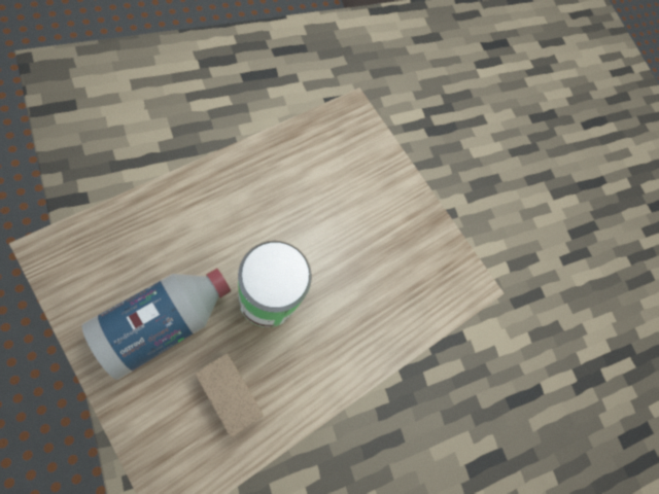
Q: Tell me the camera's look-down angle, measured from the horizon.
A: 70°.
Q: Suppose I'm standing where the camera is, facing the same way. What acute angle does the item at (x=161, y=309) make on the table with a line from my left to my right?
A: 34°.
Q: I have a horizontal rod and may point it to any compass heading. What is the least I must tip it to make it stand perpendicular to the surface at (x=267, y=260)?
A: 90°.
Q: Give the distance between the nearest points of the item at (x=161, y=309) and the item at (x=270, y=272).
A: 8 mm.
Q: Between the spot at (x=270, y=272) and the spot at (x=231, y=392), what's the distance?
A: 141 mm.
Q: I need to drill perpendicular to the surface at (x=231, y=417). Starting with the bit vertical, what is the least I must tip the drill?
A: 0°.
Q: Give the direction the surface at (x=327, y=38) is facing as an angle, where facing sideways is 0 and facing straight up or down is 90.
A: 90°.
